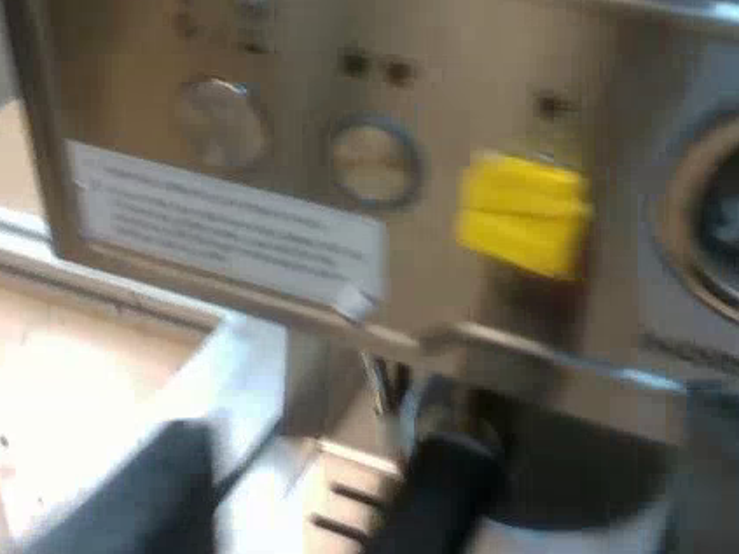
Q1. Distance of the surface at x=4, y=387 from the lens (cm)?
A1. 54 cm

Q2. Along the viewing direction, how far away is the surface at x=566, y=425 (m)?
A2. 0.27 m

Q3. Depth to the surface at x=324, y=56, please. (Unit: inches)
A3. 7 in

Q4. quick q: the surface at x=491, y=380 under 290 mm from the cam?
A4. yes

